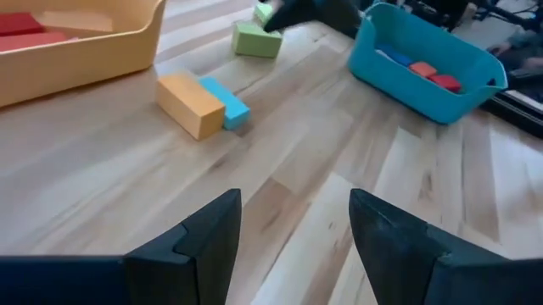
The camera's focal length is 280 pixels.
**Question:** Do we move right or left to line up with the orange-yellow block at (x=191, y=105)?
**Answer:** left

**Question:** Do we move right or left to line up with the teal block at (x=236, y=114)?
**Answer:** left

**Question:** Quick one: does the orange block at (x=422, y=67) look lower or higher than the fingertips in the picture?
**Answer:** higher

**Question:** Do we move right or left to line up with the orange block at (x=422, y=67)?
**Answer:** right

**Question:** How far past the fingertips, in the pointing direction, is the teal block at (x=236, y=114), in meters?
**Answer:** 0.162 meters

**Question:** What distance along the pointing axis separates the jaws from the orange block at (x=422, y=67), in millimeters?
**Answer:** 363 millimeters

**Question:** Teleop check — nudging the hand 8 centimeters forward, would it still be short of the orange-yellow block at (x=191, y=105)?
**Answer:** yes

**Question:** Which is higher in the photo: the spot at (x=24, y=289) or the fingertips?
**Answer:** the fingertips

